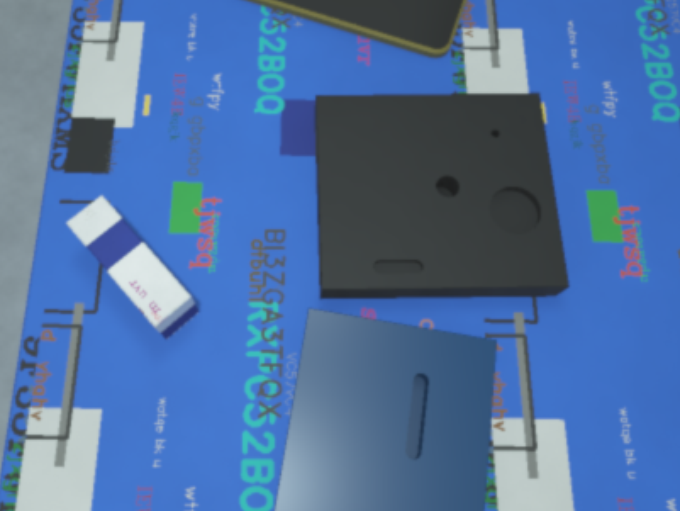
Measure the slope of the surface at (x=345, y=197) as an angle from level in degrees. 0 degrees
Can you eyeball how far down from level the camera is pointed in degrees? 72 degrees
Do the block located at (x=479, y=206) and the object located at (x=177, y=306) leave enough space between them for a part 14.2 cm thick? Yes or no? no
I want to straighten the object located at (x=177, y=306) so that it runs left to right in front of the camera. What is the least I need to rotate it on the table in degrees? 47 degrees
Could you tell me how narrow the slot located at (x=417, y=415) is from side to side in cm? 0.8 cm
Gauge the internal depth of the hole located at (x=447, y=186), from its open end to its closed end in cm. 1.6 cm
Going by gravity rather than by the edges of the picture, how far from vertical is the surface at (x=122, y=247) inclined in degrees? 90 degrees
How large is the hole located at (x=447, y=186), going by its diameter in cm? 1.3 cm
